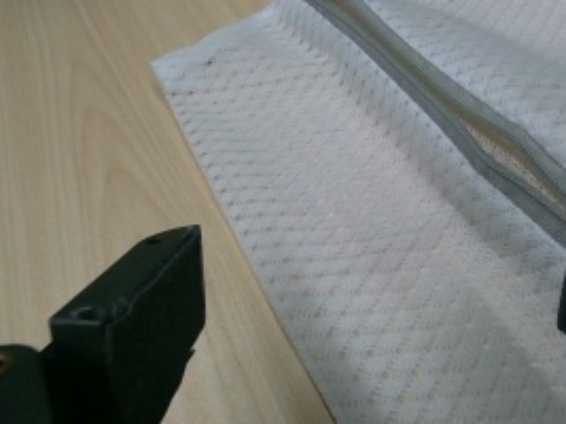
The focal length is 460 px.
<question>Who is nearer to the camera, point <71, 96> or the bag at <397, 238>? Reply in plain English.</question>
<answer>Looking at point <71, 96> and the bag at <397, 238>, what sits nearer the lens is the bag at <397, 238>.</answer>
